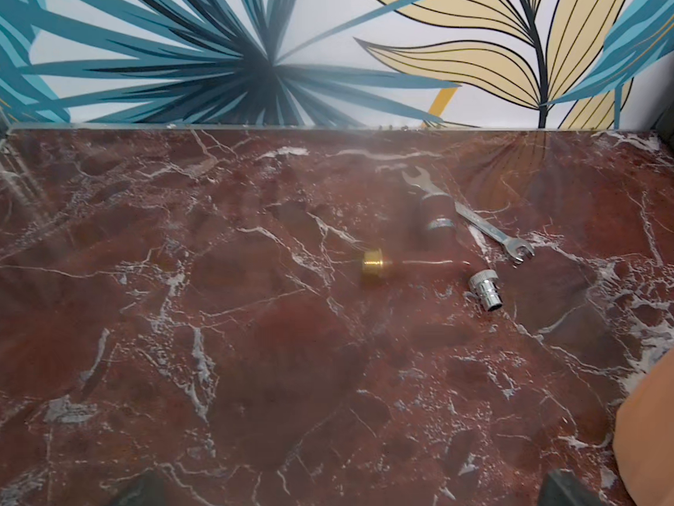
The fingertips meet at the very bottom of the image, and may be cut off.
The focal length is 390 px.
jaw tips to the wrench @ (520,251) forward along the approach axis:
0.273 m
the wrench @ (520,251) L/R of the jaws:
right
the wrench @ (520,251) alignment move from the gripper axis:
0.161 m to the right; 0.067 m down
